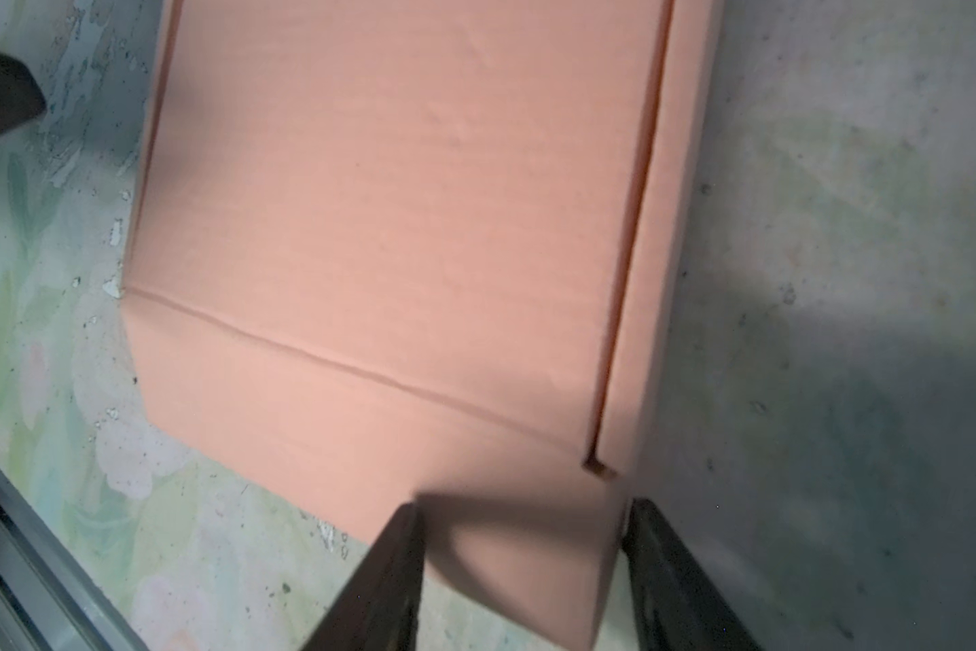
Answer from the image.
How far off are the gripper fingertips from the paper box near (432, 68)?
Right now, the paper box near (432, 68) is 8.9 cm from the gripper tips.
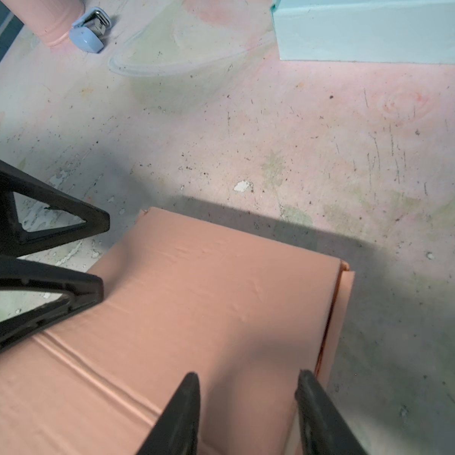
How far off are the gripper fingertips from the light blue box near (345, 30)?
Right now, the light blue box near (345, 30) is 25.2 cm from the gripper tips.
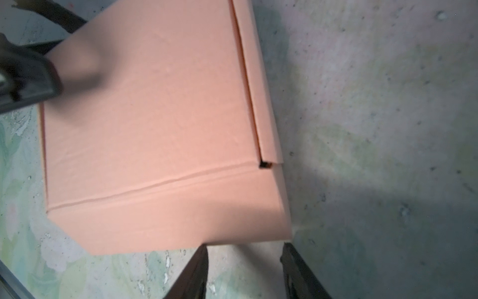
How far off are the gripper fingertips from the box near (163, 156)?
Right now, the box near (163, 156) is 6.4 cm from the gripper tips.
